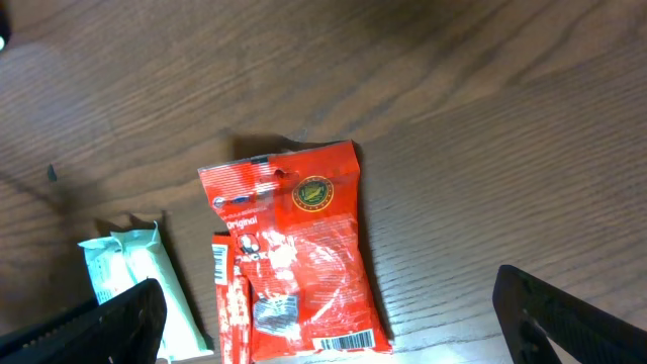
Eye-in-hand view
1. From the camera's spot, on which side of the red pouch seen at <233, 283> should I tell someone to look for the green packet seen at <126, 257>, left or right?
Left.
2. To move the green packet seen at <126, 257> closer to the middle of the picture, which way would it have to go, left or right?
Right.
